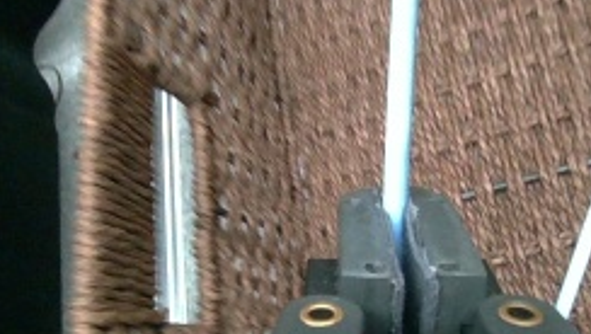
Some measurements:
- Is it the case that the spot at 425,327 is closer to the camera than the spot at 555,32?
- yes
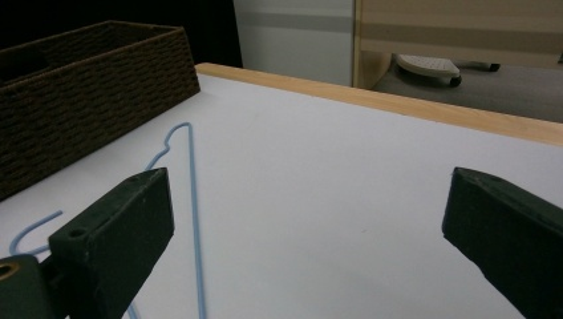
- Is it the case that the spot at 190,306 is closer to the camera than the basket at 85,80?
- yes
